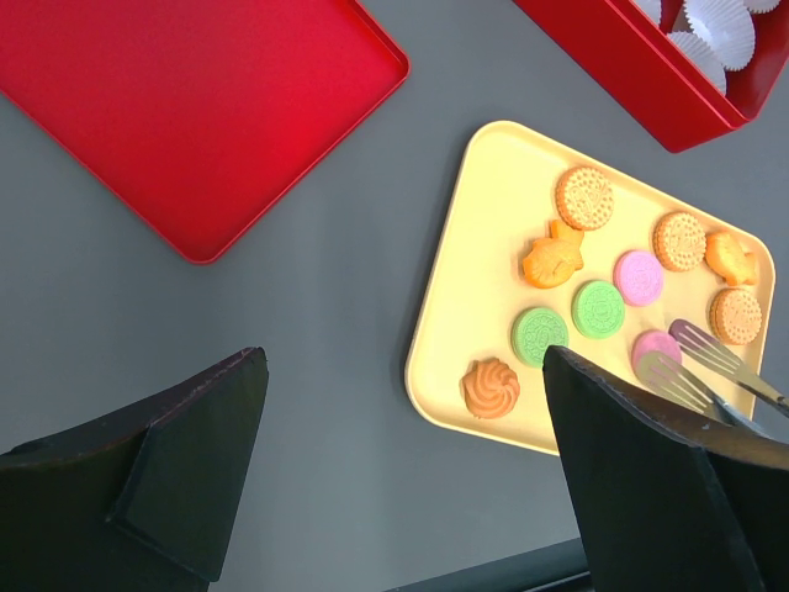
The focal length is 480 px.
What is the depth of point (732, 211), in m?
0.42
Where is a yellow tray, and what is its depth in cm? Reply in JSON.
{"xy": [502, 209], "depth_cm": 35.1}
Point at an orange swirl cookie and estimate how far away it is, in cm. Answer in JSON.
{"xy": [491, 387], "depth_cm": 32.9}
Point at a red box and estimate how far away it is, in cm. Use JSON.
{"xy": [631, 56], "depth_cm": 34.6}
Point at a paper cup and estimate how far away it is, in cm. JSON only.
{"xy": [721, 24], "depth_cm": 40.1}
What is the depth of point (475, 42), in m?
0.35
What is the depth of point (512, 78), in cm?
36.3
